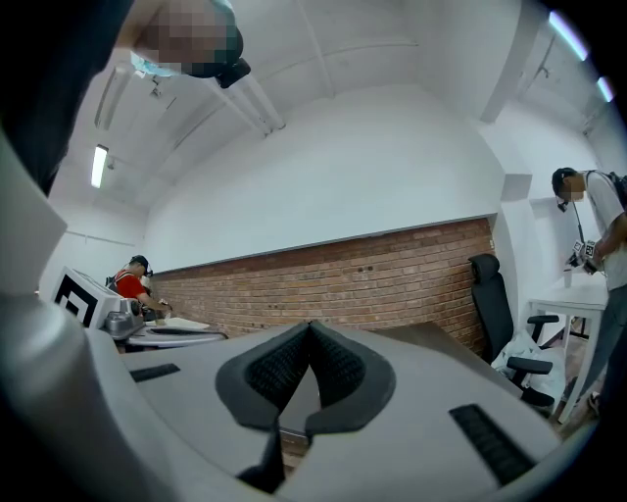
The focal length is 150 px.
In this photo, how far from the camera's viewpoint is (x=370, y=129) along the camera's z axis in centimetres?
108.3

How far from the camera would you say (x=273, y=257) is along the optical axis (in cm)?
128.5

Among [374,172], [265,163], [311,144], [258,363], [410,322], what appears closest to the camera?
[258,363]

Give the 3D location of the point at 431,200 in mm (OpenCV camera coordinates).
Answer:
(820, -306, 831)

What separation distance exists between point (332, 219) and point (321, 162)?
0.542 meters

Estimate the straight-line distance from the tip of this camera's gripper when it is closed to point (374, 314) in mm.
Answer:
1045

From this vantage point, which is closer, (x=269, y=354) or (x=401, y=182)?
(x=269, y=354)

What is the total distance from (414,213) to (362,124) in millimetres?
990

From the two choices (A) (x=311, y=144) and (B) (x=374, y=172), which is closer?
(B) (x=374, y=172)

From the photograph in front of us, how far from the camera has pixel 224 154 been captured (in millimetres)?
1718

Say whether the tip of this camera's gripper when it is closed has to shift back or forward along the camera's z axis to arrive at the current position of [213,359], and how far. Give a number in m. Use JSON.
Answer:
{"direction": "back", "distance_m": 0.056}

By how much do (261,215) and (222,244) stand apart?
1.708ft

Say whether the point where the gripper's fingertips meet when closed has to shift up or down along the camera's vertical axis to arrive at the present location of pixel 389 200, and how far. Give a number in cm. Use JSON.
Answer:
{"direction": "up", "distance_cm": 36.1}

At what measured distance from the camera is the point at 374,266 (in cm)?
101.2

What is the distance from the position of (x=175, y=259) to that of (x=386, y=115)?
3104mm

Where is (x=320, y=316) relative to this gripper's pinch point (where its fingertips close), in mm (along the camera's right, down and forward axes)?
(71, 491, 952)

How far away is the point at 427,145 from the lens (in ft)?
2.921

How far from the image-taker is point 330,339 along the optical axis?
0.270 feet

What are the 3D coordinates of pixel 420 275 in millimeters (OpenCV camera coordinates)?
(764, 212, 893)

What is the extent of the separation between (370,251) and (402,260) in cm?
23.6

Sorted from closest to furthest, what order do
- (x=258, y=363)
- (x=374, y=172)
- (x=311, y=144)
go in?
(x=258, y=363) < (x=374, y=172) < (x=311, y=144)

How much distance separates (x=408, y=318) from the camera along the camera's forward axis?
862mm

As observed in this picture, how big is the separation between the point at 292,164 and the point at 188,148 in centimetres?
211.3

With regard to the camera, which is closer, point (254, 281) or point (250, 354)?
point (250, 354)

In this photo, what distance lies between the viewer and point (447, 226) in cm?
87.7

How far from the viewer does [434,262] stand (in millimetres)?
873

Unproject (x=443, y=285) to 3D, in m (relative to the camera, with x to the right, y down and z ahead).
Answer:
(0.925, 0.289, 0.821)
